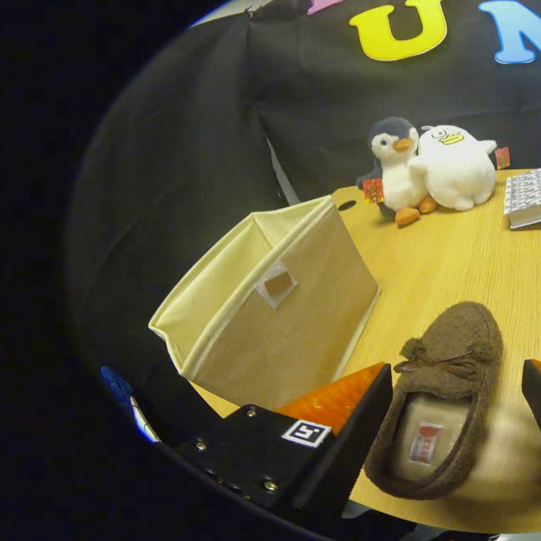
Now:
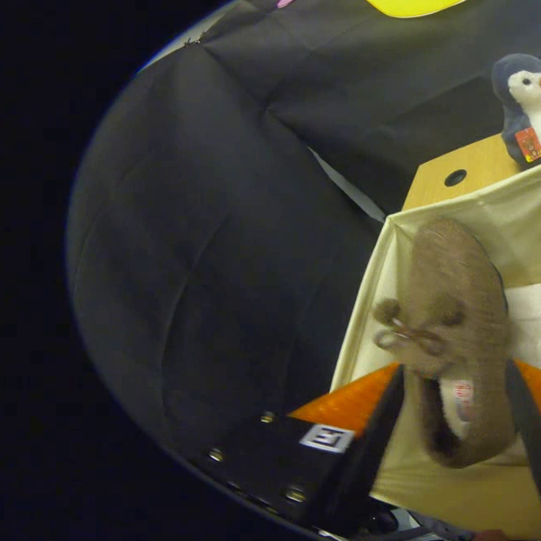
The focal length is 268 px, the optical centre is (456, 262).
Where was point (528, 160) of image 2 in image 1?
[368, 201]
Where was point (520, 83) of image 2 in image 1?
[379, 143]
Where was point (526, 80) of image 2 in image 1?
[384, 141]
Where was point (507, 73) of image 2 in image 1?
[375, 133]
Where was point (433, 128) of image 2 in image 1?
[358, 160]
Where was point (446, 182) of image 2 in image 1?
[340, 207]
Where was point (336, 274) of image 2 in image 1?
hidden
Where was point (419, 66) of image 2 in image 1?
[366, 107]
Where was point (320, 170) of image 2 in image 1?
[268, 168]
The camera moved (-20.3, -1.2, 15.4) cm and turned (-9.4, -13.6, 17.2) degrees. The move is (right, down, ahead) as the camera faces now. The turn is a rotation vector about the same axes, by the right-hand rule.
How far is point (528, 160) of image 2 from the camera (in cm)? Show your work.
Same point in image 1: (368, 201)
Lens distortion: too large to triangulate
Depth ≈ 34.9 cm
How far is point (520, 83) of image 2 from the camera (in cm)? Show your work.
Same point in image 1: (379, 143)
Lens distortion: too large to triangulate
Depth ≈ 27.2 cm
